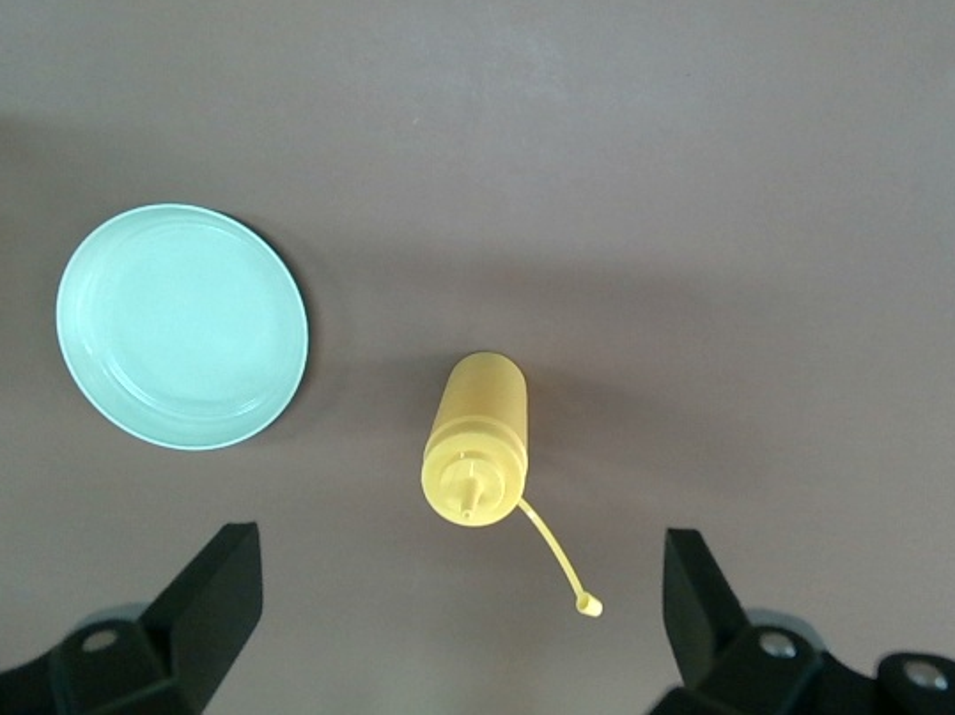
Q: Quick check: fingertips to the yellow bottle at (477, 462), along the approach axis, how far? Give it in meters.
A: 0.227
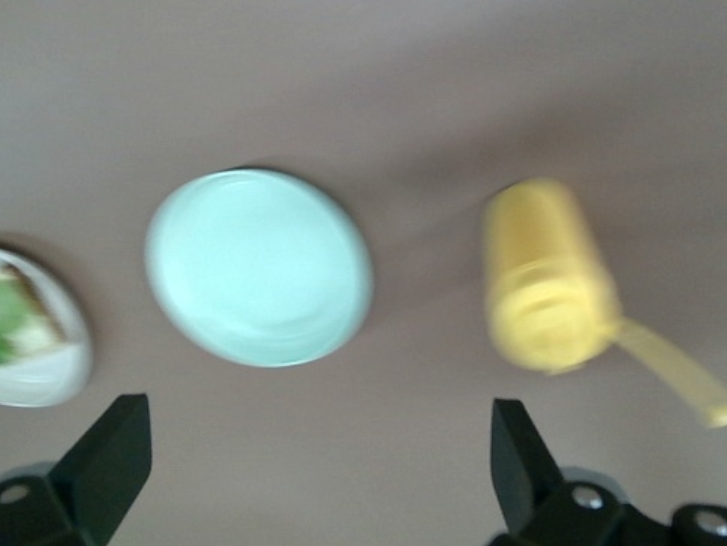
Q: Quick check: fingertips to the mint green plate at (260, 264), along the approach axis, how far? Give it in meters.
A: 0.376
